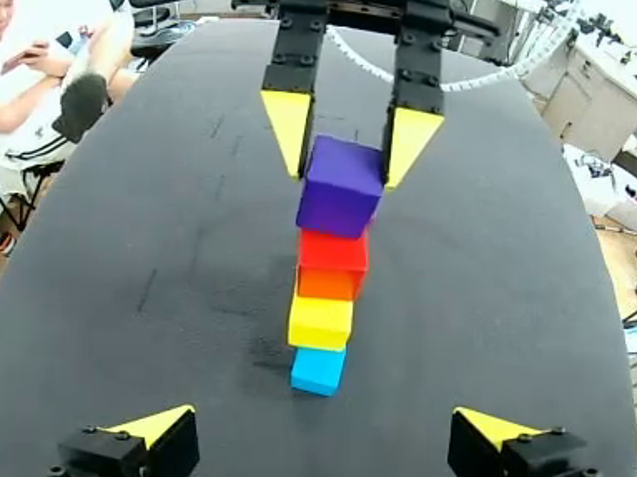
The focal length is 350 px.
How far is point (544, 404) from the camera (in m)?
0.250
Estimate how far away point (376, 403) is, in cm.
24.3
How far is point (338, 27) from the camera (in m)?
0.575
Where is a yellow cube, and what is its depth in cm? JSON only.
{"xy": [318, 323], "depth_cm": 17.1}
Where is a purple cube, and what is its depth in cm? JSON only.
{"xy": [345, 185], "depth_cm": 13.6}
